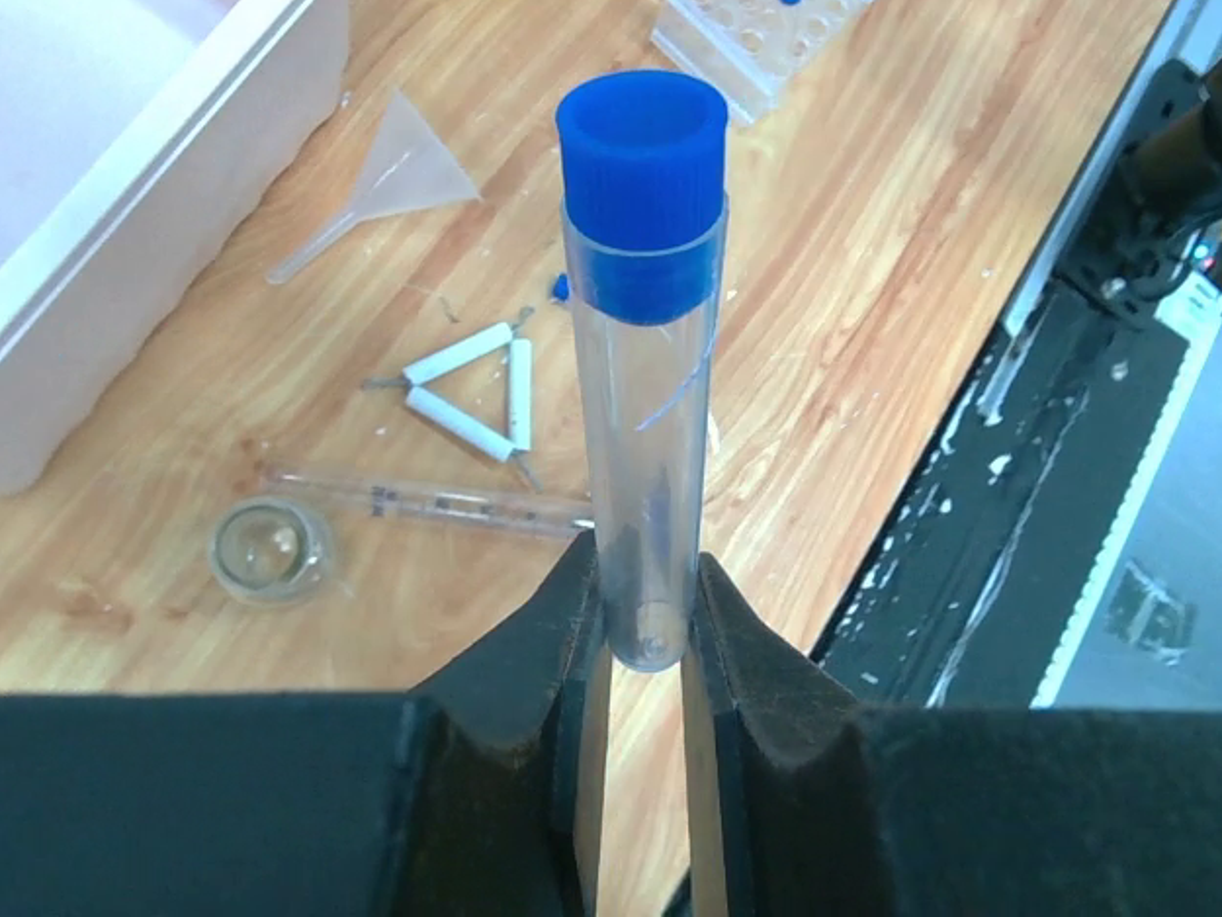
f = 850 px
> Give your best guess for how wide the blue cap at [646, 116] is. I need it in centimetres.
1.2 centimetres.
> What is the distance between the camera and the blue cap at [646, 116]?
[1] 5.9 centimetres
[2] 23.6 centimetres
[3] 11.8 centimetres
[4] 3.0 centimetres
[1] 5.9 centimetres
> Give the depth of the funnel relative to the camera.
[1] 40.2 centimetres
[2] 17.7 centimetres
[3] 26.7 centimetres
[1] 40.2 centimetres
